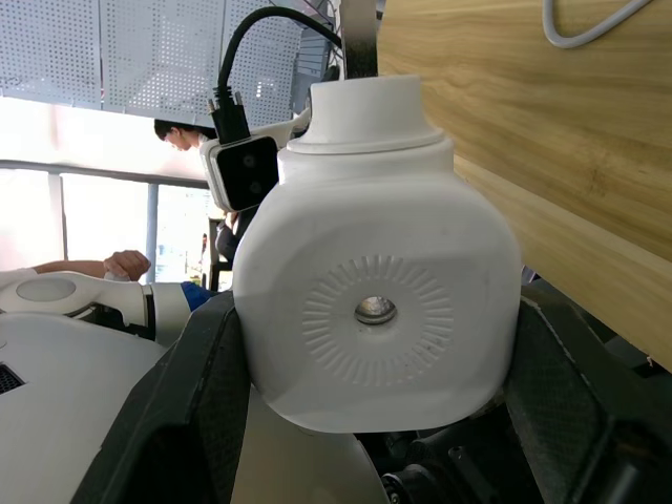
[request] camera to the spot at pixel 416,360 distance pls
Report lengths in cm. Leave out the unit.
[reply] 8.7
[request] How far away from the viewer does the spot at pixel 532,322 sit, in cm? Leave out the unit.
[reply] 8.0
[request] Between the spot at pixel 526,132 and the spot at pixel 480,44, what's closest to the camera?
[reply] spot at pixel 526,132
[request] So which is further, the spot at pixel 595,307 or the spot at pixel 402,175?
[reply] spot at pixel 595,307
[request] Estimate the camera's range to the spot at pixel 270,271. Report lengths in cm. Leave out the unit.
[reply] 7.8
[request] Tell me how far it is between the spot at pixel 532,322 and the spot at pixel 416,360. Report lengths in cm. Leave out the unit.
[reply] 2.4
